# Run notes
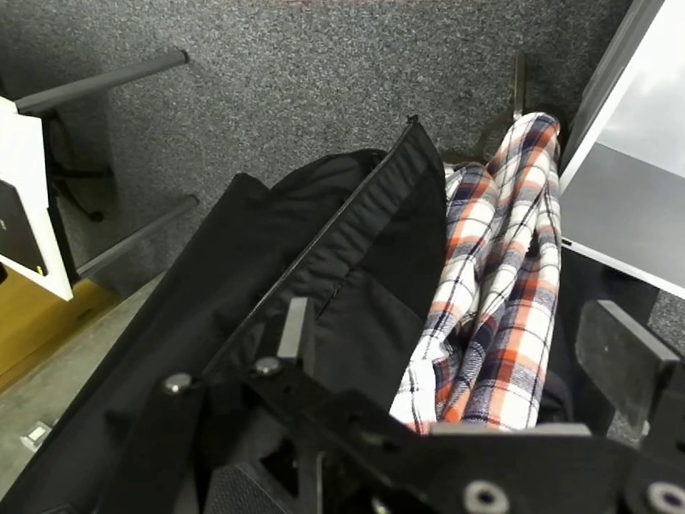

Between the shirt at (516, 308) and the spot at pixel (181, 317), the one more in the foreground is the spot at pixel (181, 317).
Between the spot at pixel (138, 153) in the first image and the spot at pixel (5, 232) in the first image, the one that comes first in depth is the spot at pixel (5, 232) in the first image.
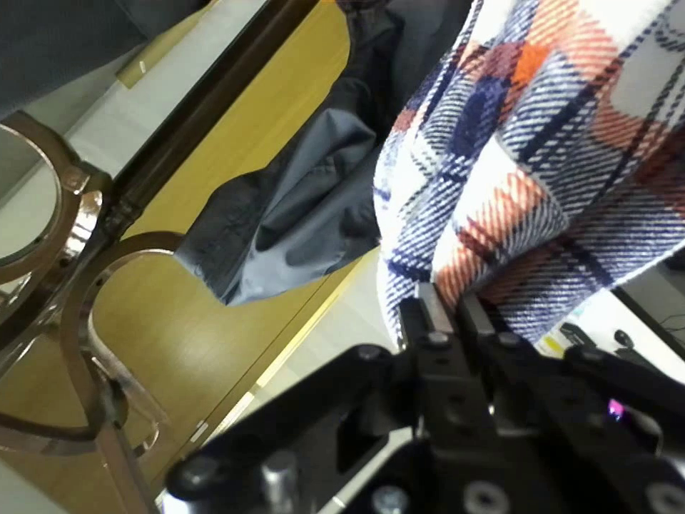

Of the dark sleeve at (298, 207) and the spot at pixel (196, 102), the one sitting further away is the spot at pixel (196, 102).
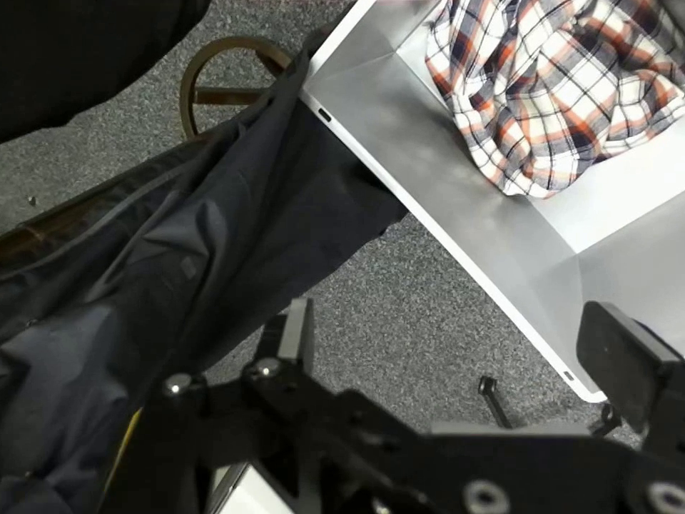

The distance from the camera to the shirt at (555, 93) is 736 millimeters.
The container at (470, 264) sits 654 millimeters from the camera.
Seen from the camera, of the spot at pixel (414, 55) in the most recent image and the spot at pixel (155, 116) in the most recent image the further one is the spot at pixel (155, 116) in the most recent image.
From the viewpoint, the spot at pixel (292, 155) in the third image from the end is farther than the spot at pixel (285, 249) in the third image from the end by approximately 1430 millimeters.
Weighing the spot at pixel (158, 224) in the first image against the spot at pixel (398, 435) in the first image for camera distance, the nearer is the spot at pixel (398, 435) in the first image.
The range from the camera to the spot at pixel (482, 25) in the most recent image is 726 millimeters.
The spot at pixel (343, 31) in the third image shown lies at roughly 565 millimeters from the camera.
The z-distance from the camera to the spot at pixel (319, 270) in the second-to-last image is 355 millimeters.
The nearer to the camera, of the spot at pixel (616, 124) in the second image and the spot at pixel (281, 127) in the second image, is the spot at pixel (616, 124) in the second image.
